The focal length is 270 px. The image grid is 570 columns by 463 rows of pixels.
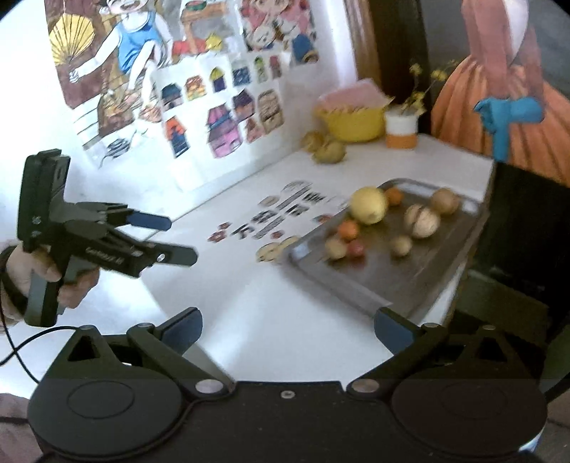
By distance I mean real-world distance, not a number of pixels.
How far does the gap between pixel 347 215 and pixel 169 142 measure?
0.350 metres

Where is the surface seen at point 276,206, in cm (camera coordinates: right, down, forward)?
(-2.2, -7.4, 48.4)

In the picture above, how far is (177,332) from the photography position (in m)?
0.099

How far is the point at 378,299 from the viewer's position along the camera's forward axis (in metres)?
0.283

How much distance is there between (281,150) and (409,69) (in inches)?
22.44

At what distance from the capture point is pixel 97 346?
0.205 feet

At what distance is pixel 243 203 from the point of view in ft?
1.677

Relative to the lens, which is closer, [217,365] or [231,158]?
[217,365]

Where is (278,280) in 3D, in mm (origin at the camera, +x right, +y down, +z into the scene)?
(-12, 43, 338)

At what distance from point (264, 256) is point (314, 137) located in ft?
1.300

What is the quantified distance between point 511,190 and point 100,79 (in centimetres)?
115.9

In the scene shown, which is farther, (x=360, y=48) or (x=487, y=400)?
(x=360, y=48)

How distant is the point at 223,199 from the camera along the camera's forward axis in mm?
543

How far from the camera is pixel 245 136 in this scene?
543 mm

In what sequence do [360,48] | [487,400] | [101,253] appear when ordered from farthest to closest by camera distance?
[360,48], [101,253], [487,400]

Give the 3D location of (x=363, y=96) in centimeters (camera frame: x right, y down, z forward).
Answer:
(19.9, -39.4, 60.0)

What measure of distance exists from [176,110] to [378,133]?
1.591 ft

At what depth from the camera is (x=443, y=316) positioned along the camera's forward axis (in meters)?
0.246

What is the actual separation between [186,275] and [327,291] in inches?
8.25

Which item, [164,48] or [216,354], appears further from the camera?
[164,48]

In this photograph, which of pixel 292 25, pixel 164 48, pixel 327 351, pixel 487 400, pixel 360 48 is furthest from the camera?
pixel 360 48

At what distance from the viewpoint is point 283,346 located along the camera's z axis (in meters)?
0.264

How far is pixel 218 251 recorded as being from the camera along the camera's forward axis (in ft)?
1.341
